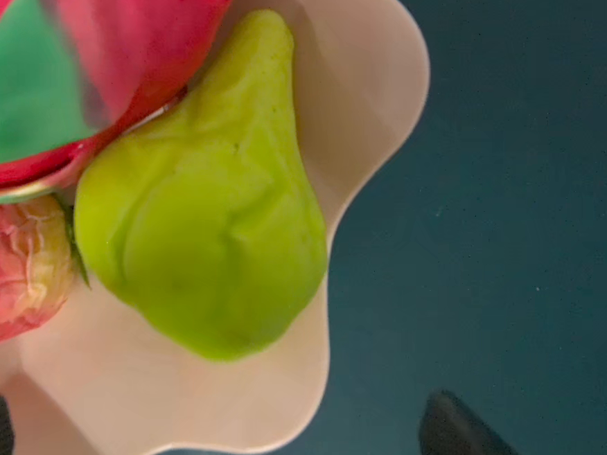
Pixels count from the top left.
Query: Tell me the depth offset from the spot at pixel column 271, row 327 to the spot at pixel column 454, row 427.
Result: About -20 mm.
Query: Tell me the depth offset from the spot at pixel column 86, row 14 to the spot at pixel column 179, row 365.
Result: About 77 mm.
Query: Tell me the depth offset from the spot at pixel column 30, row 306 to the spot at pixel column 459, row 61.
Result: About 80 mm.
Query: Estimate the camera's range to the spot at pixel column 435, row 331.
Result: About 235 mm.
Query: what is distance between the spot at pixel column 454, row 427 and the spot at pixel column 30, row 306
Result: About 113 mm.
